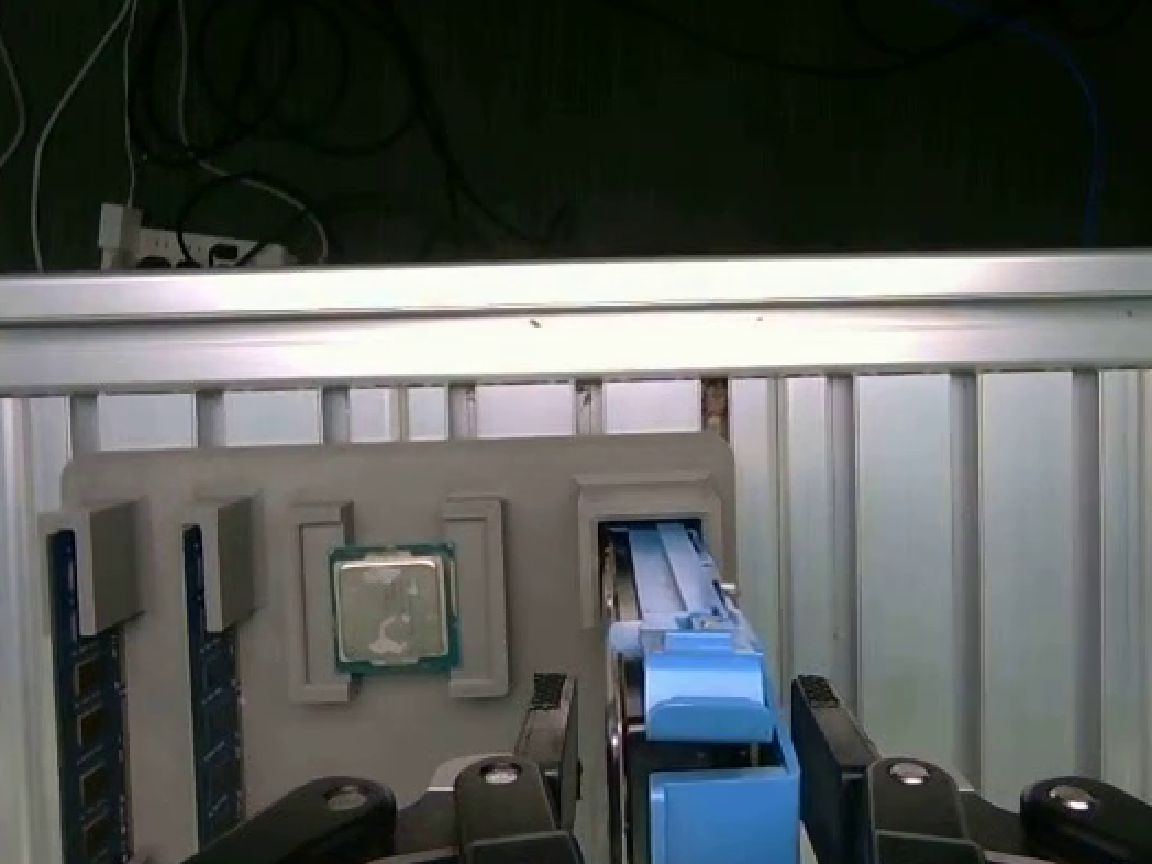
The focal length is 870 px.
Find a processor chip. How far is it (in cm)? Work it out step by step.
Position in the image: (392, 592)
Edge pixels: (391, 549), (394, 670)
Span in pixels = sqrt((394 - 391)^2 + (670 - 549)^2) = 121 px
Physical span ≈ 3.6 cm
Depth = focal length * physical span / span in pixels = 870 * 3.6 / 121 = 25.9 cm
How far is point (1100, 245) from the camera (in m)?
1.135
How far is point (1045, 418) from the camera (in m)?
0.279
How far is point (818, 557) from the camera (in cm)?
27.8
